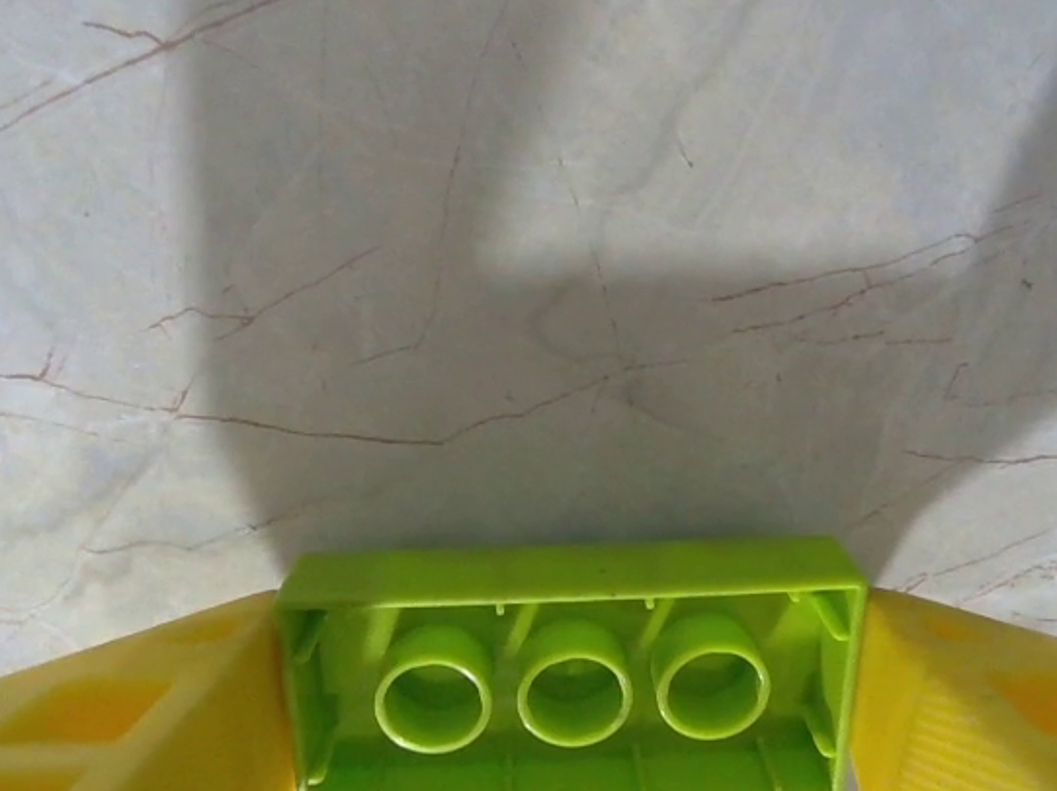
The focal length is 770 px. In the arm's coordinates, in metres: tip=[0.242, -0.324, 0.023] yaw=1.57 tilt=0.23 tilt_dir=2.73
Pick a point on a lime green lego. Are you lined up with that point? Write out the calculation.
Lime green lego: at (567, 672)
Going straight down, the gripper lands at: (573, 634)
Gap right in the picture ≈ -0.001 m
Gap up in the picture ≈ -0.005 m
Picture right, in the arm's axes = (cos(yaw), sin(yaw)) = (cos(1.57), sin(1.57)) = (0.001, 1.000)
Picture up, in the arm's axes = (-sin(yaw), cos(yaw)) = (-1.000, 0.001)
Move = gap right * picture right + gap up * picture up = -0.001 * (0.001, 1.000) + (-0.005) * (-1.000, 0.001) = (0.005, -0.001) m
New position = tip + move = (0.242, -0.324) + (0.005, -0.001) = (0.247, -0.325) m
Length of the move = sqrt(0.005^2 + (-0.001)^2) = 0.005 m
Lined up (within 0.02 m)? 0.005 < 0.02, so yes
